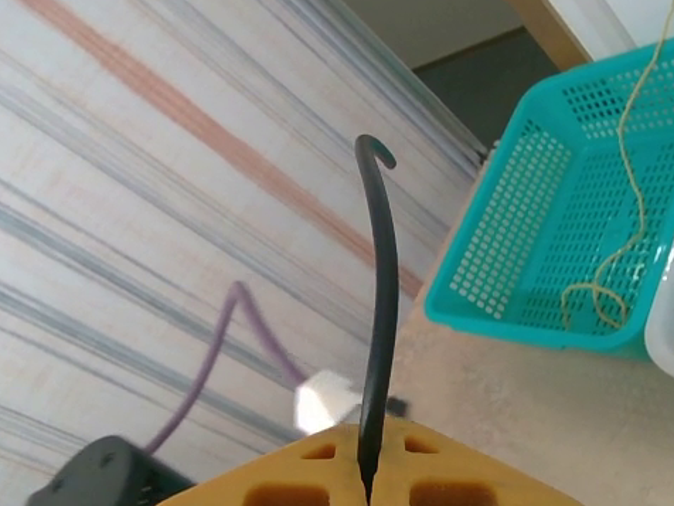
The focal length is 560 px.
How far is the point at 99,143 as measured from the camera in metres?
0.68

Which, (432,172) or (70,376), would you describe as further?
(432,172)

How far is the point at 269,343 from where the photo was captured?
79.7 cm

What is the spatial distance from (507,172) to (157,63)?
1.505 ft

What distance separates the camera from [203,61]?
2.415 ft

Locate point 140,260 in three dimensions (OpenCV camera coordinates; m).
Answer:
(-0.244, 0.009, 0.710)

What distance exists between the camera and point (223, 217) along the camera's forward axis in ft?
2.49

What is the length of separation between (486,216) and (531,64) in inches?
85.64

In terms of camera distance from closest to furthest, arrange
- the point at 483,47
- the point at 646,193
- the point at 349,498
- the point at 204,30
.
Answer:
the point at 349,498 < the point at 646,193 < the point at 204,30 < the point at 483,47

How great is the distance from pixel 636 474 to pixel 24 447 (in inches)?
25.32

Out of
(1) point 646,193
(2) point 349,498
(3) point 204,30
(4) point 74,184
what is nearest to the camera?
(2) point 349,498

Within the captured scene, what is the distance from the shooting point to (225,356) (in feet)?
2.52

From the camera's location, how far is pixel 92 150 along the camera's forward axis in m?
0.68

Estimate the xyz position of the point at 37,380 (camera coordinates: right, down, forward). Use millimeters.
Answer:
(-344, 147, 661)

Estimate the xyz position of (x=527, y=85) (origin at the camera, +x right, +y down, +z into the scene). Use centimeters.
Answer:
(86.4, -75.7, 246.8)

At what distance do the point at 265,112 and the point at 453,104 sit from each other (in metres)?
2.36

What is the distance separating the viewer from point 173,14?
716 mm

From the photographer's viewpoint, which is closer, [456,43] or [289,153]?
[289,153]

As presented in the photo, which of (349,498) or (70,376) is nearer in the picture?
(349,498)

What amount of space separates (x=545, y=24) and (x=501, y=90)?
79.64 inches

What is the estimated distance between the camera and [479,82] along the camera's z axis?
2845 mm

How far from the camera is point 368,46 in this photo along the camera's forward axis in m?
0.82

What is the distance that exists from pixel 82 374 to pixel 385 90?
58.4 cm
